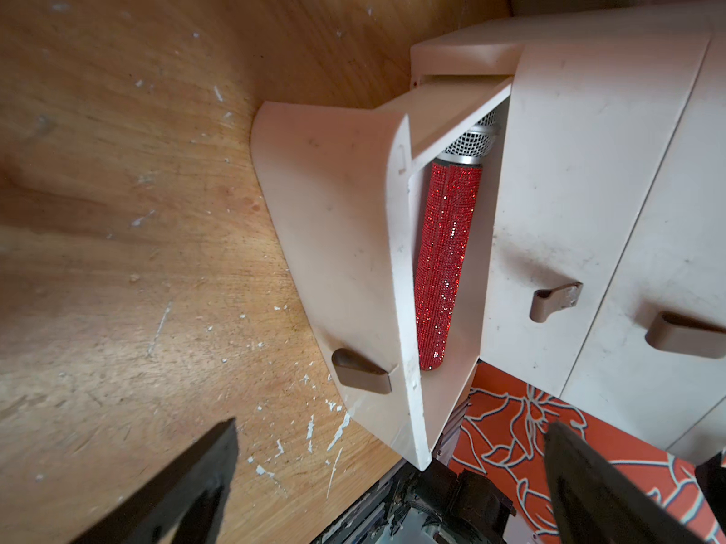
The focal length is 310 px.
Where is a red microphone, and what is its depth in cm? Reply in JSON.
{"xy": [455, 176], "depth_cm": 22.4}
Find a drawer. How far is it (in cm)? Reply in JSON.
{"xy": [718, 261], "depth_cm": 15.3}
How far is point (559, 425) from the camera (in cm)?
8.9
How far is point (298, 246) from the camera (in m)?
0.153
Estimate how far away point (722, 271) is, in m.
0.154
